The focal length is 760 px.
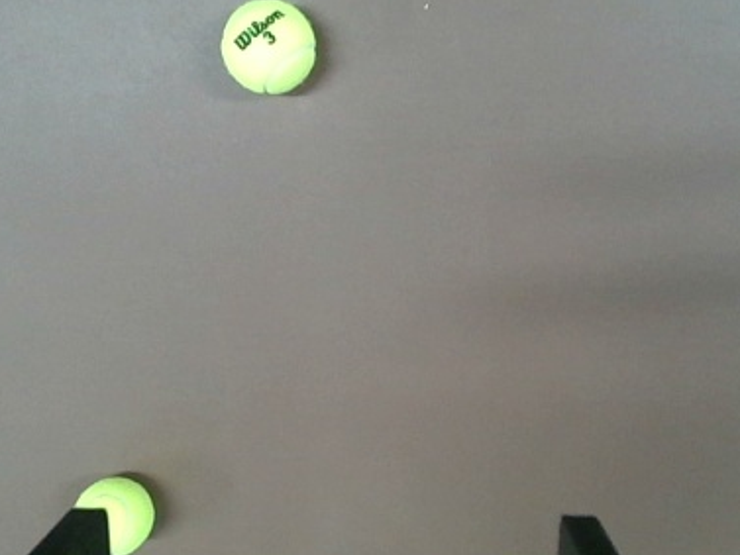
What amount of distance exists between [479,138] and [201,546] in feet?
1.46

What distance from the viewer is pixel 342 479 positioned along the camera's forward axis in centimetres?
68.1

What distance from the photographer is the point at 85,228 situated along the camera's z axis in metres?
0.64

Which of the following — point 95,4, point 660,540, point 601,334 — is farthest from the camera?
point 660,540

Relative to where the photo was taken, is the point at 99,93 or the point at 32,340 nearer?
the point at 99,93

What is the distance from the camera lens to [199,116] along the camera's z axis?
61.0cm

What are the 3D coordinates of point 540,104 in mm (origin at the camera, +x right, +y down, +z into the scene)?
(135, -137, 598)

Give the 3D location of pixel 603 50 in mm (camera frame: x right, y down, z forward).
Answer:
(182, -178, 587)

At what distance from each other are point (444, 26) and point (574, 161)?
14.9cm

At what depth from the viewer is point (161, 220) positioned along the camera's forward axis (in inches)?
24.85

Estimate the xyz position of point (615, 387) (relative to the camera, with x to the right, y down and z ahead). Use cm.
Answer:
(21.1, 9.4, 65.1)

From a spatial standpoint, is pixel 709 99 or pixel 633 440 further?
pixel 633 440

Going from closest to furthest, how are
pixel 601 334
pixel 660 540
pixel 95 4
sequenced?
pixel 95 4 → pixel 601 334 → pixel 660 540

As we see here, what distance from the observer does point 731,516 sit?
67.6 cm

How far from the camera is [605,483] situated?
2.208 ft

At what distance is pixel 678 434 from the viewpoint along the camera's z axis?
659 mm

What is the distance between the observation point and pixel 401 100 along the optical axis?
1.974 feet

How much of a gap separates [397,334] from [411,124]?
0.576 ft

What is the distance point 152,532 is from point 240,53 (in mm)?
438

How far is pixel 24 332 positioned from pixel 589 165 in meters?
0.50

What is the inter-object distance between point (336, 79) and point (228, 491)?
0.37m

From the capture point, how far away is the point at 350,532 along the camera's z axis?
693 millimetres

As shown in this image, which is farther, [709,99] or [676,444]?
[676,444]
